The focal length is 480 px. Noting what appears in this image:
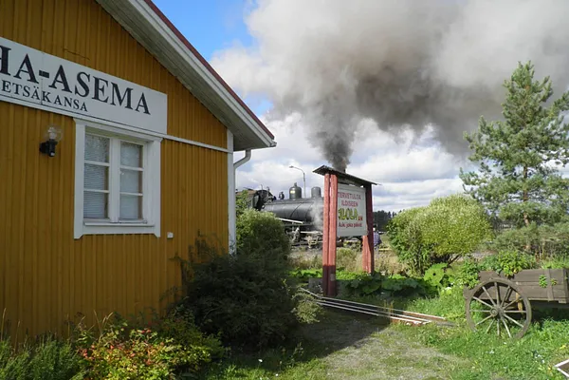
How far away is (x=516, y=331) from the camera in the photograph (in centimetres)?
731

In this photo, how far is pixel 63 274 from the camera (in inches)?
226

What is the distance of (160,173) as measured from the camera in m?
7.07

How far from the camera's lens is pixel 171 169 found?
727 centimetres

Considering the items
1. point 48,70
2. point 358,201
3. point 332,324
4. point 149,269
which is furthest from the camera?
point 358,201

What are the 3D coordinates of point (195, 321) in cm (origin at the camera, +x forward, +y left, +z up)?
(678, 125, -185)

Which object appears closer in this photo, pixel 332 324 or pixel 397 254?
pixel 332 324

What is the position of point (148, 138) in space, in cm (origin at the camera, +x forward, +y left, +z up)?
(696, 197, 75)

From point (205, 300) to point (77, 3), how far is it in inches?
168

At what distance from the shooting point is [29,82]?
5.59 meters

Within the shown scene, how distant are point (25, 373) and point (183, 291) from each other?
3.21 metres

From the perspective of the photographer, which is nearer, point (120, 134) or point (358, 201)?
point (120, 134)

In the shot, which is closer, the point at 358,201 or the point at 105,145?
the point at 105,145

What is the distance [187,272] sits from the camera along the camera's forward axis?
24.3ft

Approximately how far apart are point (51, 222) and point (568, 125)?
1277 centimetres

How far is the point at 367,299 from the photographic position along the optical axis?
10.5 metres

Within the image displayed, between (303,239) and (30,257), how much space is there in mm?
23652

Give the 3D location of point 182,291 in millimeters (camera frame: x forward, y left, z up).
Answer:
(7285, 1544, -1530)

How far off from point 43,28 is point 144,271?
3.37 meters

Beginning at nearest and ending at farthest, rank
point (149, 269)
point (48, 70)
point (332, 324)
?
point (48, 70) < point (149, 269) < point (332, 324)

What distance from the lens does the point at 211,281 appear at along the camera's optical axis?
6879mm

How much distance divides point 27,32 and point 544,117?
41.5 feet

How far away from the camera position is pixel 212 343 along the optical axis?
238 inches
